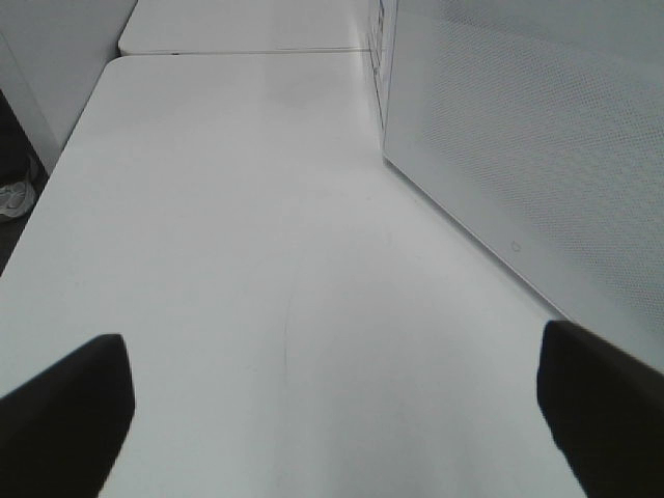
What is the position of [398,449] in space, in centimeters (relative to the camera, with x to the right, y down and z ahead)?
(4.6, 14.8, 34.2)

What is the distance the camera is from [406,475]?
33.1cm

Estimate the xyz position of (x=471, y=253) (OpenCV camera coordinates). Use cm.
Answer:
(12.6, 2.4, 45.8)

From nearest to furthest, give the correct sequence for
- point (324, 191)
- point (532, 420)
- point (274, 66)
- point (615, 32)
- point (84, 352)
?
point (84, 352) → point (615, 32) → point (532, 420) → point (324, 191) → point (274, 66)

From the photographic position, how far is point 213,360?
38.8 cm

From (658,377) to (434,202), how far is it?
0.420 meters

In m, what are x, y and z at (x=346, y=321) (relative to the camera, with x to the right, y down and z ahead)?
(0.013, 0.076, 0.411)

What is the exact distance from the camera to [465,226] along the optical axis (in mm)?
475

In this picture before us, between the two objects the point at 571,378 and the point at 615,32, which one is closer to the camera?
the point at 571,378

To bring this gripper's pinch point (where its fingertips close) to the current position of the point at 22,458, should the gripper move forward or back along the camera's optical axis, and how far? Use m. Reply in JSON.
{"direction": "back", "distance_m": 0.040}

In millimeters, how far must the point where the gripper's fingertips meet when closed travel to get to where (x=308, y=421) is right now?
257

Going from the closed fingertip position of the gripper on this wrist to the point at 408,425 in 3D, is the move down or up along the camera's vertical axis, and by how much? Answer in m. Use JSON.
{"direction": "down", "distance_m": 0.105}

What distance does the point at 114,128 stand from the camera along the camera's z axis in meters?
0.591

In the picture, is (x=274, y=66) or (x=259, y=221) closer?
(x=259, y=221)

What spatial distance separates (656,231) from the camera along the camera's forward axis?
309mm

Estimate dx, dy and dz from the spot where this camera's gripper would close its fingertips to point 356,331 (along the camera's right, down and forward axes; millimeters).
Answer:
(21, 51, 284)

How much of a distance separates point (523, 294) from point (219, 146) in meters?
0.347

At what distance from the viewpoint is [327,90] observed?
2.098ft

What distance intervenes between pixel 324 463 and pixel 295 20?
0.636 m

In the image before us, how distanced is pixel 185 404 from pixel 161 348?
52 mm

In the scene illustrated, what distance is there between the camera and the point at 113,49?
0.706 m

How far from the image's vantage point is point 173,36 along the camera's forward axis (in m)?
0.734

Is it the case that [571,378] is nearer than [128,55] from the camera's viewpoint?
Yes

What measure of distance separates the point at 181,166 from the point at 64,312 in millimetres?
191

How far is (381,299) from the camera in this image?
42.6 cm

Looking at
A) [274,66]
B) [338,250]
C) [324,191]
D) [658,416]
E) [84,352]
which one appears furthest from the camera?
[274,66]

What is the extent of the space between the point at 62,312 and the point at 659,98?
1.445 ft
